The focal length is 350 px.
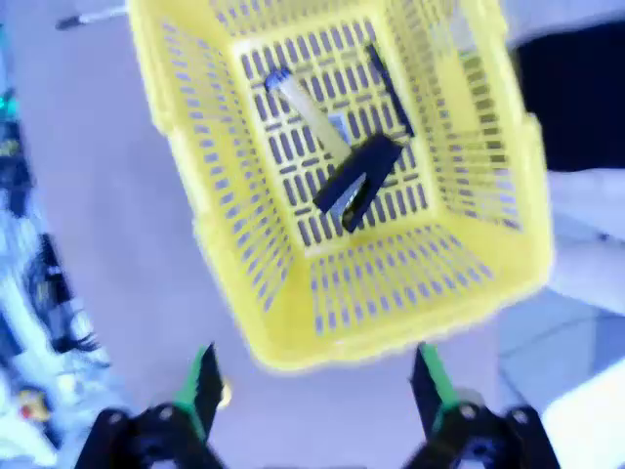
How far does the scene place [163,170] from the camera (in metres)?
0.416

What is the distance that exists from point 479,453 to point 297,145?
37.5 cm

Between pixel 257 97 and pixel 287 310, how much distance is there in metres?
0.247

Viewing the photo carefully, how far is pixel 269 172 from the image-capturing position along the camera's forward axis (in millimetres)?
408

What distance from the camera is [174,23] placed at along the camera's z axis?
0.814ft

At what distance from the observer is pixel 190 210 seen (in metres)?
0.429

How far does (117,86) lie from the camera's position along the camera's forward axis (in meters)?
0.386

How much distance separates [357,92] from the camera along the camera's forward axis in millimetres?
387

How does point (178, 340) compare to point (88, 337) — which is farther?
point (88, 337)

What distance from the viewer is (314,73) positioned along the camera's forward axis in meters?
0.382

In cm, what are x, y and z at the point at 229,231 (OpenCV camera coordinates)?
(-6.2, -0.9, 25.8)

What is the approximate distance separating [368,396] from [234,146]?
401 millimetres

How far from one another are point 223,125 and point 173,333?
313 mm

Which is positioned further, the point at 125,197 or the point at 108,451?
the point at 125,197

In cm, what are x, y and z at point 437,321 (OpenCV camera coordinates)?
(9.8, 6.2, 26.1)

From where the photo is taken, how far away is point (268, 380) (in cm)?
49.1

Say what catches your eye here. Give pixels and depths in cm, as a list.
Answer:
- black stapler [355,182]: 41.3 cm
- yellow-and-black utility knife [389,89]: 38.2 cm
- basket [227,205]: 27.0 cm

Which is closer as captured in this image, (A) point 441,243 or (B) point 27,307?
(A) point 441,243
